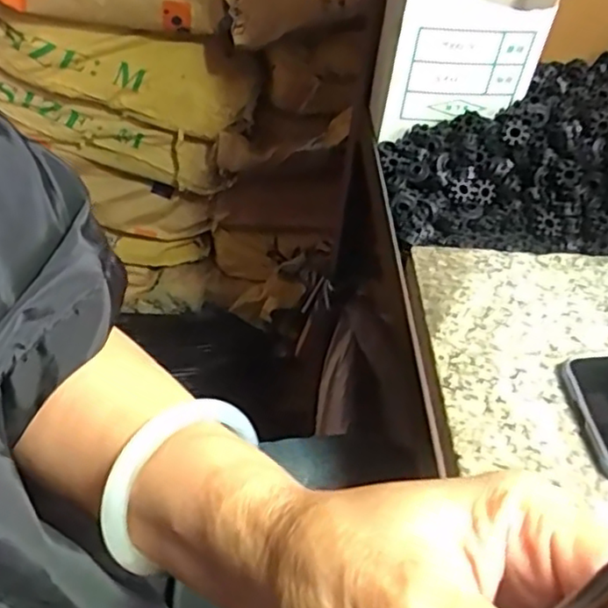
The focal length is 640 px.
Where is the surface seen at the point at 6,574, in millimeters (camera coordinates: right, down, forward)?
(-96, 87, 207)

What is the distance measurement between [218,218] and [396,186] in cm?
79.3

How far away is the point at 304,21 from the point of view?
3.020 ft

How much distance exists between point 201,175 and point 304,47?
0.979ft

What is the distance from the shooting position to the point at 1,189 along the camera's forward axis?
0.895 ft

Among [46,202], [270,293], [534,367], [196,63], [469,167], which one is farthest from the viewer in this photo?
[270,293]

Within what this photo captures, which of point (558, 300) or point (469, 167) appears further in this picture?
point (469, 167)

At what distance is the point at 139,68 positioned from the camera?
40.54 inches

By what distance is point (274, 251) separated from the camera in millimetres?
1333

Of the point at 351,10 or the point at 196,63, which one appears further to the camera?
the point at 196,63

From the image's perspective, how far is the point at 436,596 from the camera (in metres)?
0.149

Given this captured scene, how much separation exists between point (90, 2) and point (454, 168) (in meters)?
0.707

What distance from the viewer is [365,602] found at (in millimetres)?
153

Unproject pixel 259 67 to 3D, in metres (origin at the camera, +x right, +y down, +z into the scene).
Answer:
(-0.076, -0.402, 1.052)

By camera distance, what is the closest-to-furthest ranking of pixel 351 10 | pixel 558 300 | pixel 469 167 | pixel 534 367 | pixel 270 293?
pixel 534 367, pixel 558 300, pixel 469 167, pixel 351 10, pixel 270 293

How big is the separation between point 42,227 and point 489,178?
0.338 metres

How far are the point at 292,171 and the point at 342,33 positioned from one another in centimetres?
27.4

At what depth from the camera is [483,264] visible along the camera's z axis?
441mm

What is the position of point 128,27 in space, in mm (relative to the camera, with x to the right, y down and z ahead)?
(-284, -449, 985)

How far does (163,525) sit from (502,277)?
29.0 centimetres

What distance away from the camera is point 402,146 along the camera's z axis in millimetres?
542

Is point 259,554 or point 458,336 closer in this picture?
point 259,554

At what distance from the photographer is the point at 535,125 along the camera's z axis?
50.6 cm
